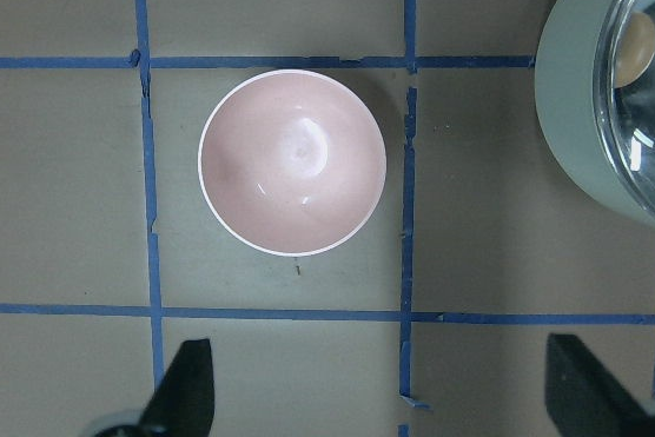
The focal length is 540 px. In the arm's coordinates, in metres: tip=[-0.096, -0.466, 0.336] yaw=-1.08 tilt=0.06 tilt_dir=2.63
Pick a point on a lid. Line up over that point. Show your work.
Lid: pixel (650, 63)
Spot straight below the gripper: (366, 177)
Error right in the image: about 0.229 m
Error up in the image: about 0.091 m
Image right, in the arm's axes = (cos(yaw), sin(yaw)) = (cos(-1.08), sin(-1.08)) = (0.471, -0.882)
Image up, in the arm's axes = (-sin(yaw), cos(yaw)) = (0.882, 0.471)
Move = error right * image right + error up * image up = 0.229 * (0.471, -0.882) + 0.091 * (0.882, 0.471) = (0.188, -0.159) m
Goal = tip + move = (-0.096, -0.466) + (0.188, -0.159) = (0.092, -0.625) m
Length of the move = sqrt(0.188^2 + (-0.159)^2) = 0.246 m
Lined up already (within 0.02 m)? 0.246 >= 0.02, so no
